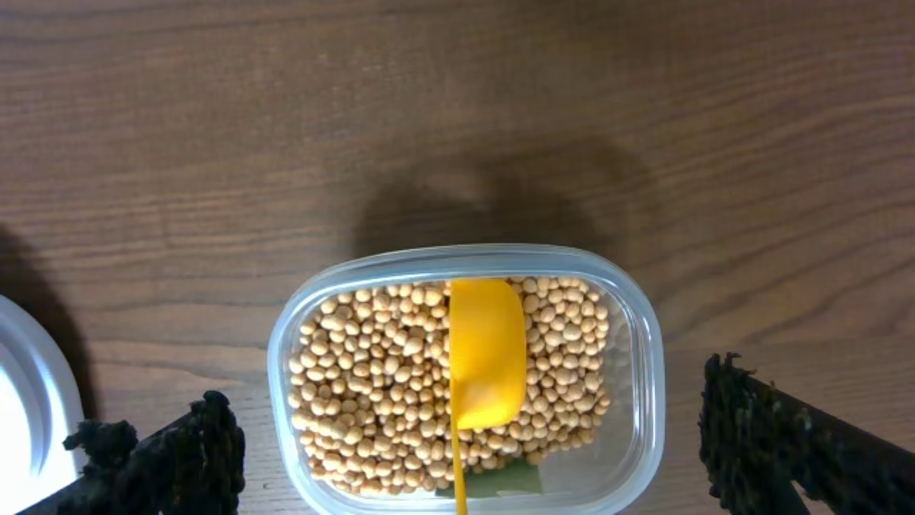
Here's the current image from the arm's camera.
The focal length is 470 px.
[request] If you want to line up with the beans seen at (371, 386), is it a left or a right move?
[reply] With respect to the fingers, the beans seen at (371, 386) are located on the left.
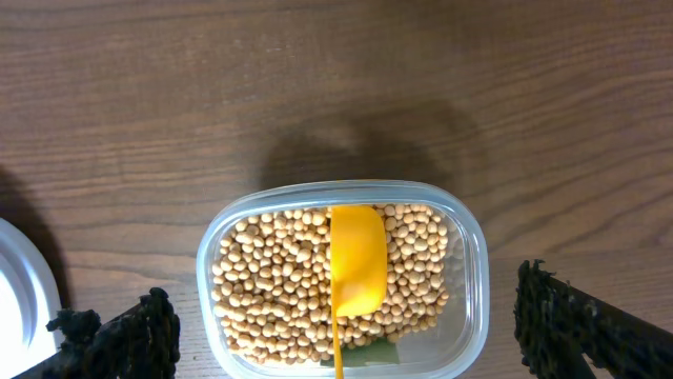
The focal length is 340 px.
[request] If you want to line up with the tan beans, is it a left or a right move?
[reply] With respect to the fingers, the tan beans are located on the left.
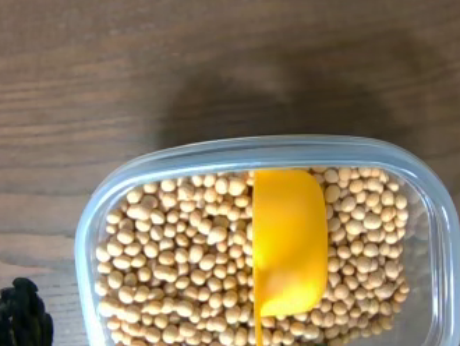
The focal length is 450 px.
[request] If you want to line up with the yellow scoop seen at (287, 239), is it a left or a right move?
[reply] With respect to the fingers, the yellow scoop is located on the right.
